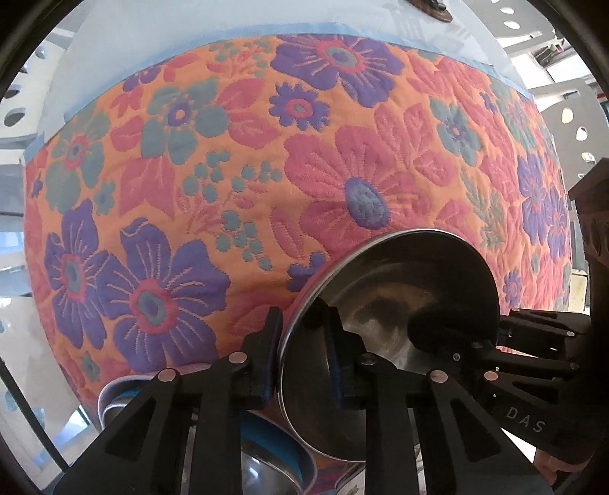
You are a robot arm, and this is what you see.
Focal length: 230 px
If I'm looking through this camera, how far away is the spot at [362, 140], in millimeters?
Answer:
The spot at [362, 140] sits about 141 mm away.
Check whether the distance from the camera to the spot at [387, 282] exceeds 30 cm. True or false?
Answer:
false
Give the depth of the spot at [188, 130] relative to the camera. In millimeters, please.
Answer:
The depth is 127 mm.
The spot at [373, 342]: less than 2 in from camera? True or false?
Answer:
false
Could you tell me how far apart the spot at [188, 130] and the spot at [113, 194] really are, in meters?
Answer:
Close to 0.070 m.
